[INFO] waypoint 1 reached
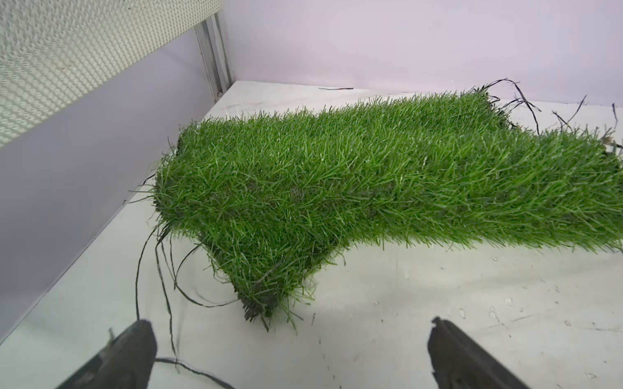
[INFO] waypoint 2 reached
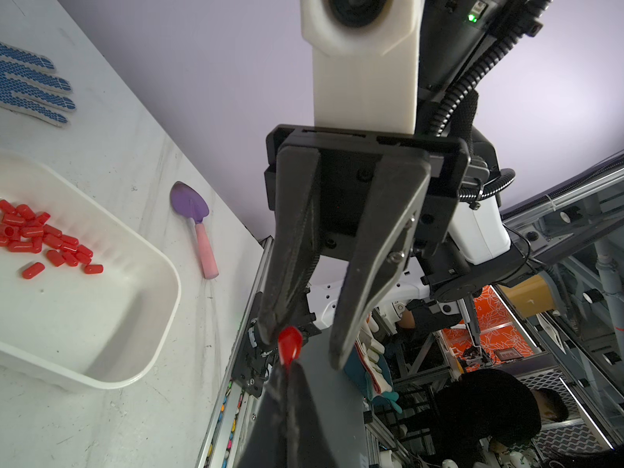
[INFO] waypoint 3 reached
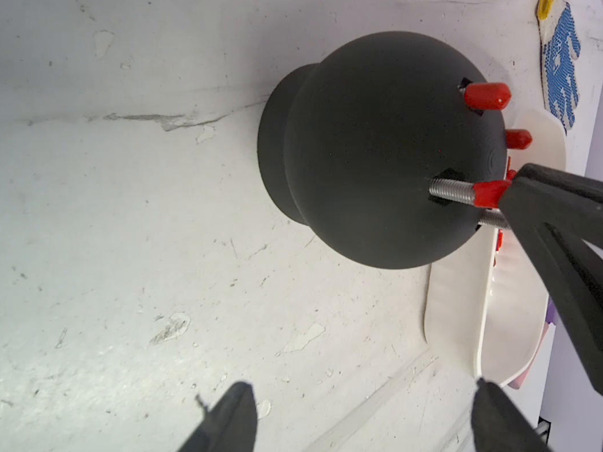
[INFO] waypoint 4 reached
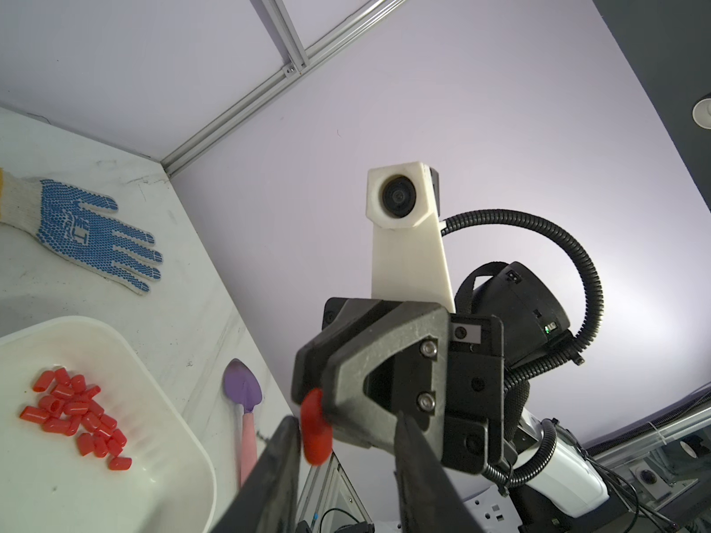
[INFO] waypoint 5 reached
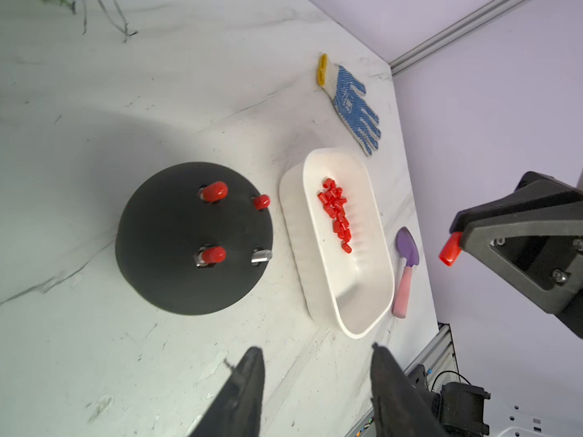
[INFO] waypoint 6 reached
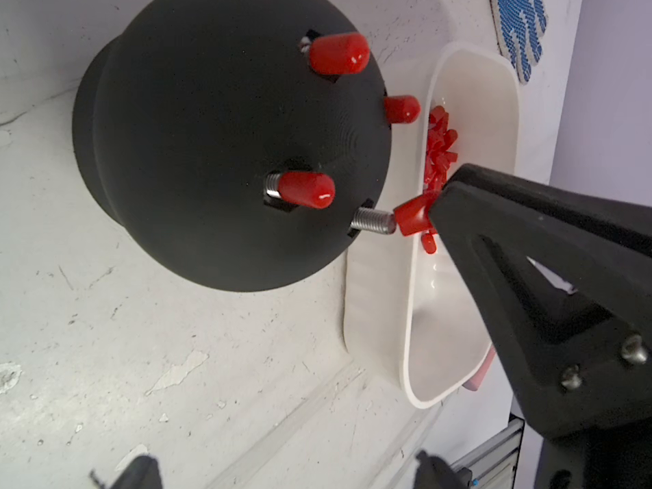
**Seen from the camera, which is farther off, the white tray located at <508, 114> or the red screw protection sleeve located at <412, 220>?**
The white tray

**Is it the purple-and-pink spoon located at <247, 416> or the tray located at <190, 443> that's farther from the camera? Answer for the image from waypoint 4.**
The purple-and-pink spoon

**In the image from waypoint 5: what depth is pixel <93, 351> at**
24.0 cm

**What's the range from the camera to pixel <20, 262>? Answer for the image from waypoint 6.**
18.7 cm

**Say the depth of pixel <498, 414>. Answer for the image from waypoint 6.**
69.5 cm

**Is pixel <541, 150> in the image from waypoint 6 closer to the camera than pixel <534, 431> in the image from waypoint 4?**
No

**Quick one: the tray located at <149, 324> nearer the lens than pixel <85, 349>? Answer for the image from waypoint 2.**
No

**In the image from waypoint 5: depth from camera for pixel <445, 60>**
69.6 cm

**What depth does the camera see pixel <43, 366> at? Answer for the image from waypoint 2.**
20.1 cm

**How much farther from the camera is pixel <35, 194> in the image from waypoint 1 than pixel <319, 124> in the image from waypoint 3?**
6.3 cm

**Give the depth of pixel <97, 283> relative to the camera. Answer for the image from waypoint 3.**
19.4 cm

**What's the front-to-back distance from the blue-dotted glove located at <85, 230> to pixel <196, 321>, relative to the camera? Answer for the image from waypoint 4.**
12.1 cm

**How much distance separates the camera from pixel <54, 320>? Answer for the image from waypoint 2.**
26.4 cm

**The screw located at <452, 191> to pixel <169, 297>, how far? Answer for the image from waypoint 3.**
14.9 cm

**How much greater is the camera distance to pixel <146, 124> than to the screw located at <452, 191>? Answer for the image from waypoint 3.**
4.5 cm

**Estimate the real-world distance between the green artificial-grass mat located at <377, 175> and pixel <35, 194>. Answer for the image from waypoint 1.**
28.9 cm

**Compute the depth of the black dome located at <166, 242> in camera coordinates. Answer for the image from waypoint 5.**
19.0 cm

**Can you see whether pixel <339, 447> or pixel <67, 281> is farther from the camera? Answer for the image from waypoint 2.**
Pixel <339, 447>

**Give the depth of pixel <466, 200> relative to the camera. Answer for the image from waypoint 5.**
68.5 cm

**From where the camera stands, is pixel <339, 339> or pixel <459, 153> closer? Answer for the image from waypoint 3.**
Pixel <459, 153>

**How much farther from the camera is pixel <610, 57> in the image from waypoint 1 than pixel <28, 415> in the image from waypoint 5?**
12.3 cm

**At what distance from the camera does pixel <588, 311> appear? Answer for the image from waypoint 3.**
12.9 cm

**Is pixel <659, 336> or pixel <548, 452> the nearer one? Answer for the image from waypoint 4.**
Pixel <548, 452>

